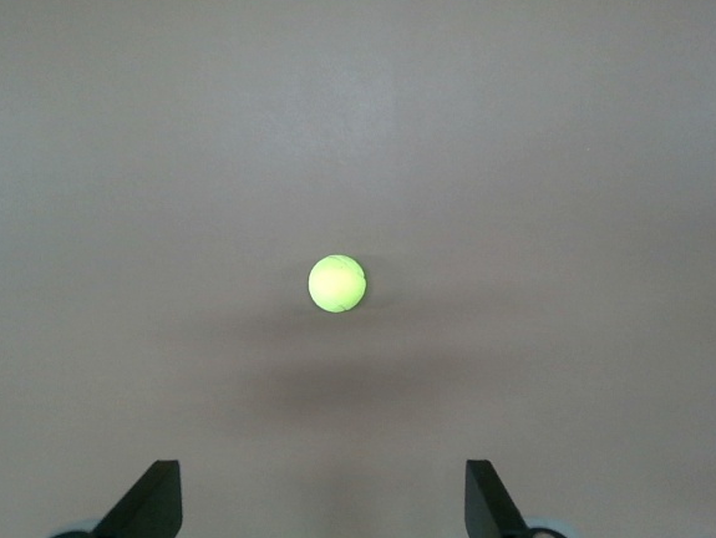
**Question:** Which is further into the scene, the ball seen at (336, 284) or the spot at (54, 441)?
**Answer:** The spot at (54, 441).

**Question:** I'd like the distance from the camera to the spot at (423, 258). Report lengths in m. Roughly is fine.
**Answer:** Approximately 0.59 metres.

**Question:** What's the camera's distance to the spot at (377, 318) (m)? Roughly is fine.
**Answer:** About 0.60 metres from the camera.

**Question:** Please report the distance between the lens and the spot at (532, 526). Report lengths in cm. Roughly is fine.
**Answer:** The depth is 64 centimetres.

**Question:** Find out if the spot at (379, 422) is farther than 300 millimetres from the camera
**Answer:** Yep.

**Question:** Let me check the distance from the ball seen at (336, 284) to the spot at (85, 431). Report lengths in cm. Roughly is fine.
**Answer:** About 40 centimetres, straight-line.

